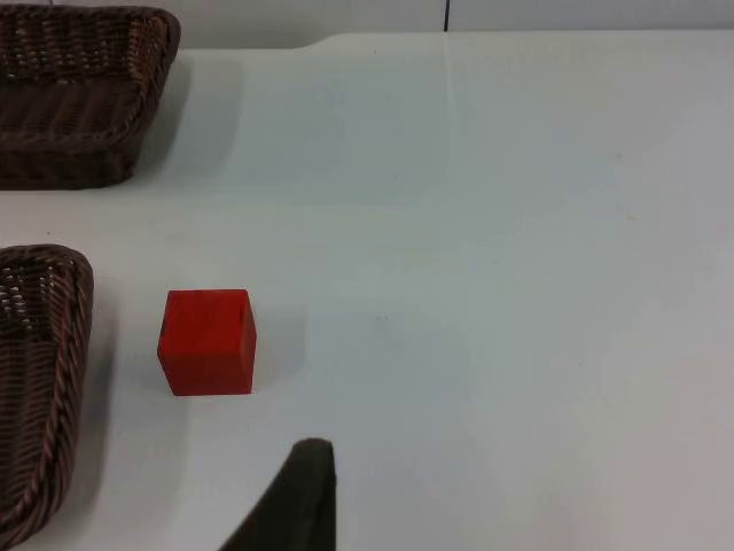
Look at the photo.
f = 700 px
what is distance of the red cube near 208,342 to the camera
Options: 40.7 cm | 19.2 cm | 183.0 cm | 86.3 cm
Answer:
40.7 cm
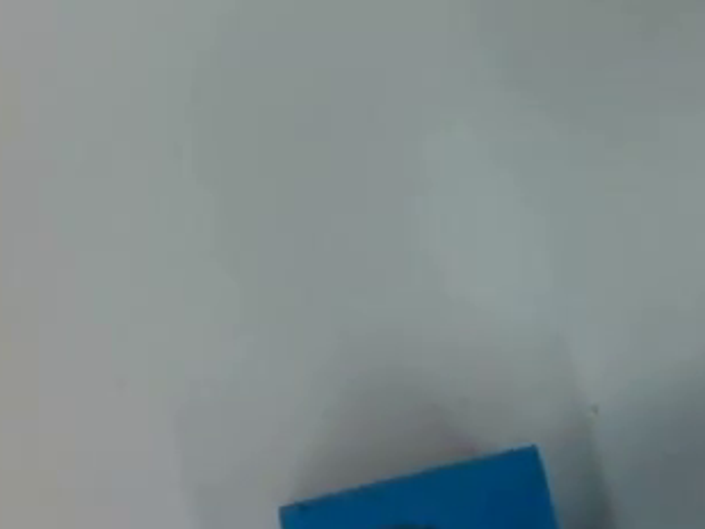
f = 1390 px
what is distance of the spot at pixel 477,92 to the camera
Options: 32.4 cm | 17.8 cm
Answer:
32.4 cm
